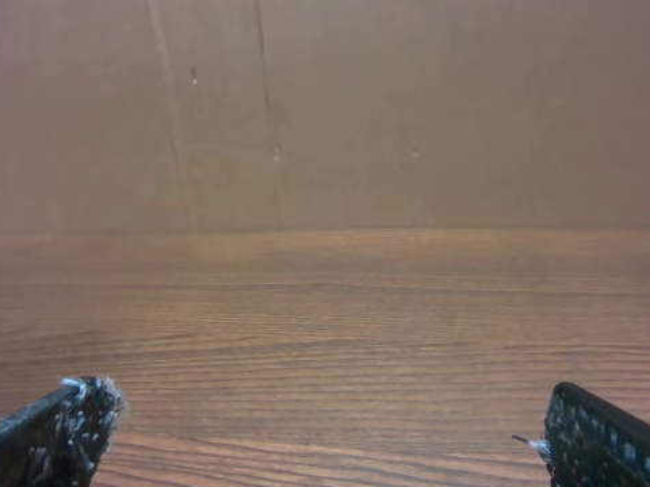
**Question:** How far is pixel (345, 256) away from the brown wall seen at (339, 110)?
A: 19.3 cm
B: 27.7 cm
**Answer:** A: 19.3 cm

**Question:** farther from camera: pixel (287, 130) or pixel (593, 363)?
A: pixel (287, 130)
B: pixel (593, 363)
**Answer:** A: pixel (287, 130)

**Question:** When you look at this picture and think about how far things are from the camera, which would you say is nearer, the brown wall seen at (339, 110) or pixel (626, 440)?
A: the brown wall seen at (339, 110)
B: pixel (626, 440)
**Answer:** B: pixel (626, 440)

**Question:** What's the camera's distance to pixel (570, 402)?
A: 8.6 cm
B: 4.8 cm
**Answer:** A: 8.6 cm

